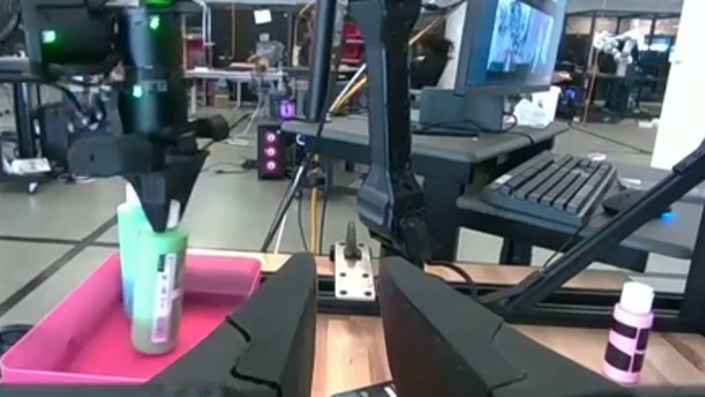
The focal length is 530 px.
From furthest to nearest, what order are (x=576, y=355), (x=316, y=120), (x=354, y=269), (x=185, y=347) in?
(x=316, y=120) → (x=354, y=269) → (x=576, y=355) → (x=185, y=347)

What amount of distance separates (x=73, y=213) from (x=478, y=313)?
11.842 ft

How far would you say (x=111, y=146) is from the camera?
1.326ft

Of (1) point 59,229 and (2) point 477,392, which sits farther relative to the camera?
(1) point 59,229

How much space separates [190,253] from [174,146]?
21.1 centimetres

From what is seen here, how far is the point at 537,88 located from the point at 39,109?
377.2 cm

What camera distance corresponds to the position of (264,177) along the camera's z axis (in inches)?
167.76

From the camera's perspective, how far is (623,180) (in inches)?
43.88

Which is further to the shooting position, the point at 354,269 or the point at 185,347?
the point at 354,269

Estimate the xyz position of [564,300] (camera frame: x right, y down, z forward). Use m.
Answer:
(0.274, 0.133, 0.716)

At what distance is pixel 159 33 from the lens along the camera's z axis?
438 millimetres

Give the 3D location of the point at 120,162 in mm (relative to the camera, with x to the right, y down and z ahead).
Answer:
(-188, -29, 407)

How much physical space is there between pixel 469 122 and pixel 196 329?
2.577ft

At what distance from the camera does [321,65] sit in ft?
3.783

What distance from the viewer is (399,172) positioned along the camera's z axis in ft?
2.042

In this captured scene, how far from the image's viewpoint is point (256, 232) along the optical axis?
3.155m

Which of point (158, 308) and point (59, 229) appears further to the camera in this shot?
point (59, 229)

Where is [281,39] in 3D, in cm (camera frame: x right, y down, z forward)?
(-69.5, -152.8, 497.2)

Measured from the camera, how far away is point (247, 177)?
13.992 feet

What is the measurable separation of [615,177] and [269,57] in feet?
14.172

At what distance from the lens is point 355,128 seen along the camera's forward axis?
1119 mm

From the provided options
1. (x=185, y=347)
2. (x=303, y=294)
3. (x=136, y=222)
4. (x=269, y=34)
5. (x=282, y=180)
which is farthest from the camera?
(x=269, y=34)

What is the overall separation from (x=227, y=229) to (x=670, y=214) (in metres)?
2.627
